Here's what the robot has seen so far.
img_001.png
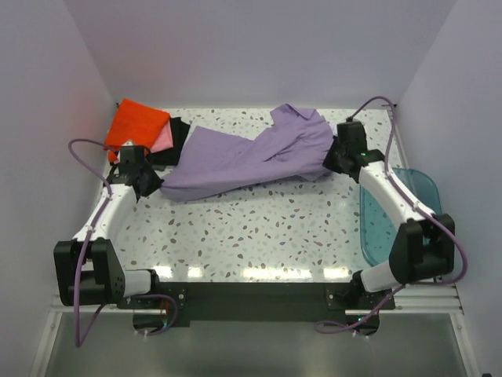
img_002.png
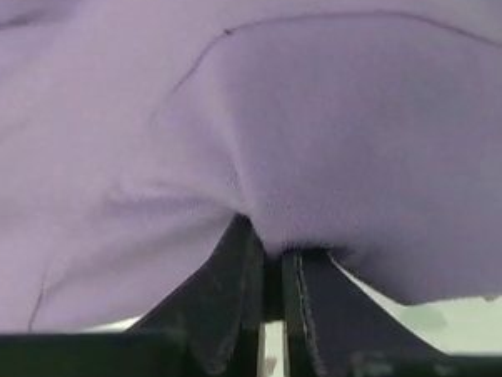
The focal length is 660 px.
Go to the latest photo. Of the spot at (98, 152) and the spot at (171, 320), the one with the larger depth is the spot at (98, 152).
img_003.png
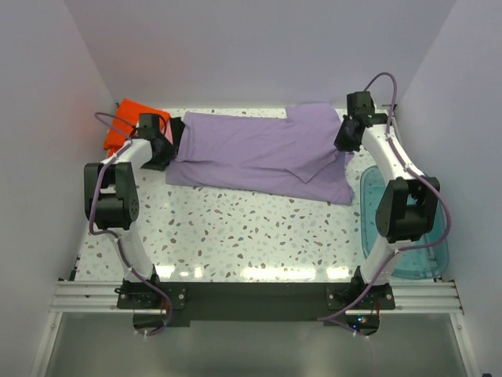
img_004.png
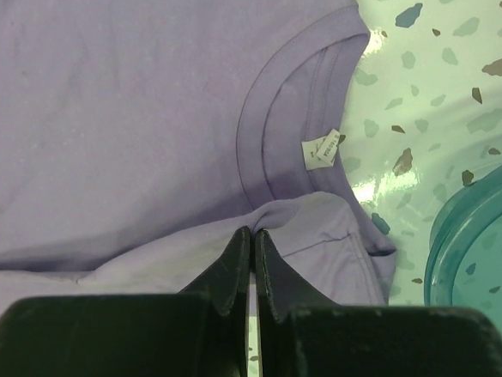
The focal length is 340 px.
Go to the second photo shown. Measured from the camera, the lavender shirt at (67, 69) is 27.9 centimetres away.
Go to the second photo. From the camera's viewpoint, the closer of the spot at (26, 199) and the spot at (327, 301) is the spot at (327, 301).
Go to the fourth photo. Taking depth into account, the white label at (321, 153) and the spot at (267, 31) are 9.8 centimetres apart.
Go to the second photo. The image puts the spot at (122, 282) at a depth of 25.5 centimetres.
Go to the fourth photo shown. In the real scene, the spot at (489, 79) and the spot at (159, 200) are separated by 27.0 centimetres, point to point.
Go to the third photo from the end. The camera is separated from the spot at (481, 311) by 27.5 centimetres.
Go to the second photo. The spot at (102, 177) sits 28.1 centimetres from the camera.
